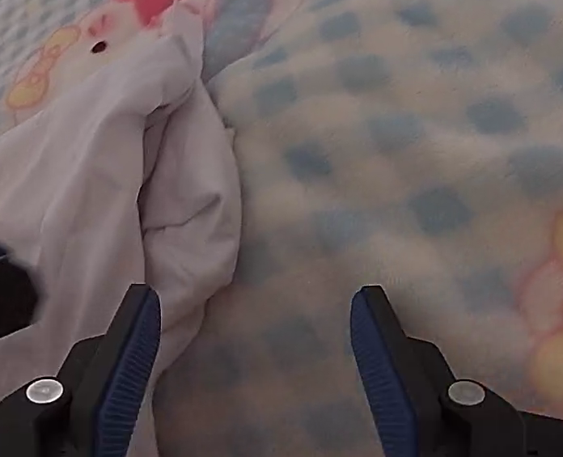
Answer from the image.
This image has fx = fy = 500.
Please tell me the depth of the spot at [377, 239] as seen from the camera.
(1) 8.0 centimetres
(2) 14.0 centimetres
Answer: 2
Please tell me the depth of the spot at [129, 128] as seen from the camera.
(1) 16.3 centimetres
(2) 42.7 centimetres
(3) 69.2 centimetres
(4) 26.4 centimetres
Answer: 1
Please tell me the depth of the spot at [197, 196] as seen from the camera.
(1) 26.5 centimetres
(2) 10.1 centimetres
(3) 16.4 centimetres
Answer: 3
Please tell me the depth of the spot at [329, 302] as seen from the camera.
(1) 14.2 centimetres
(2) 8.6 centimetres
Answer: 1
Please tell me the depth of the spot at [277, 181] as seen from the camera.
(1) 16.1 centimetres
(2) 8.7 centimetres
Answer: 1
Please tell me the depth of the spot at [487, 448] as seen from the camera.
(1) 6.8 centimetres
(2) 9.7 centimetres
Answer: 1
